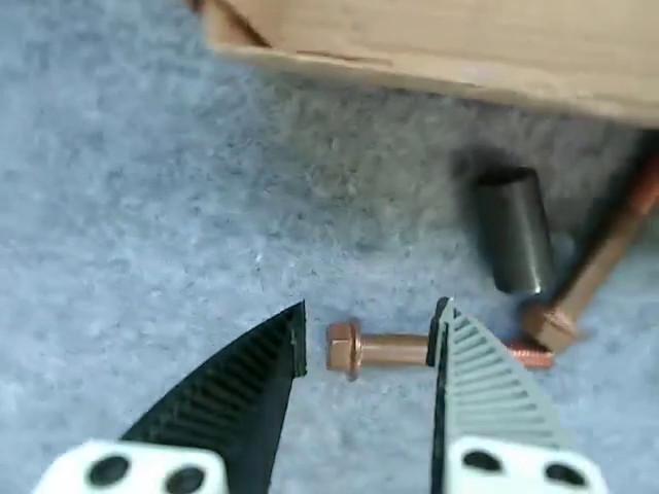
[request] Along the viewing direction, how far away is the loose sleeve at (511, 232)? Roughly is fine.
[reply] Estimated at 13 centimetres.
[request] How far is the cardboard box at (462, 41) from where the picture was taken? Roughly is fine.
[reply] It's roughly 12 centimetres from the lens.
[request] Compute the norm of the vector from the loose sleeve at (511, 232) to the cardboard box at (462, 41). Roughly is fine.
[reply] About 5 centimetres apart.
